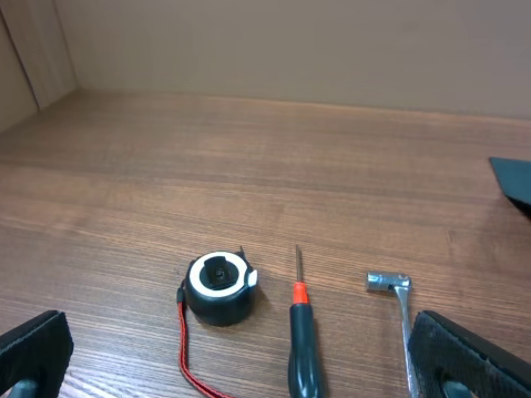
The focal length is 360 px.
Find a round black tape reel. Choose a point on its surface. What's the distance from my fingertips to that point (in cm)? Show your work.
Where the fingertips would meet: at (241, 327), depth ≈ 9.5 cm
Round black tape reel: at (222, 276), depth ≈ 27.2 cm
Ahead = object depth - fingertip depth = 27.2 - 9.5 = 17.7 cm
Right of the fingertips ≈ -1.6 cm
Down from the fingertips ≈ 2.4 cm
Total distance = √(ahead² + right² + down²) = √(17.7² + (-1.6)² + 2.4²) = 17.9 cm
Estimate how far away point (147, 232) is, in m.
0.365
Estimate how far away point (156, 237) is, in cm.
35.9
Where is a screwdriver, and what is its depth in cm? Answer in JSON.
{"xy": [305, 381], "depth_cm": 22.1}
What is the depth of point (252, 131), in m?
0.530
